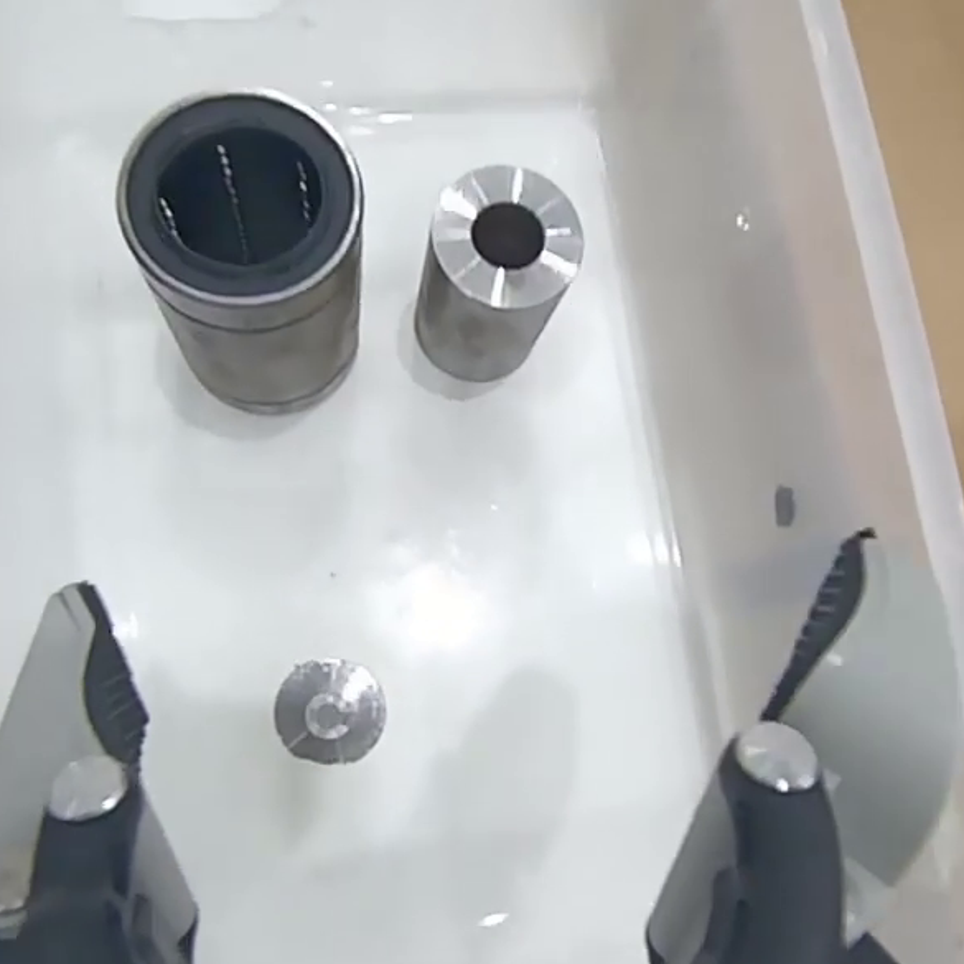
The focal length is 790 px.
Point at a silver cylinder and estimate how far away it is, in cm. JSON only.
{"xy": [510, 246], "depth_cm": 20.1}
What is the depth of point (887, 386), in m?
0.150
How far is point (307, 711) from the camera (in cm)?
17.1
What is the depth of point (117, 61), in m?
0.216
